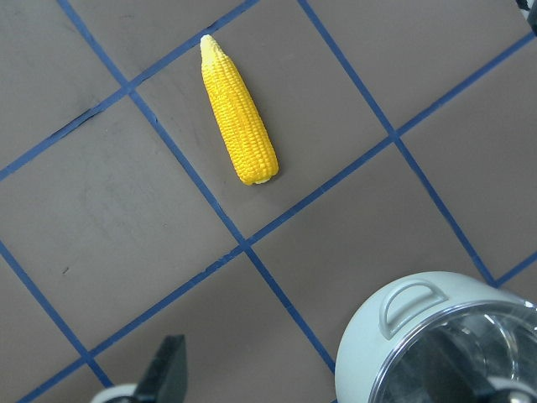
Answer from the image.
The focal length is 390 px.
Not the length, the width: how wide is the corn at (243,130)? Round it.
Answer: 5 centimeters
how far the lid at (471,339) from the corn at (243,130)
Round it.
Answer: 37 centimeters
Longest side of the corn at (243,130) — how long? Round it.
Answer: 18 centimeters
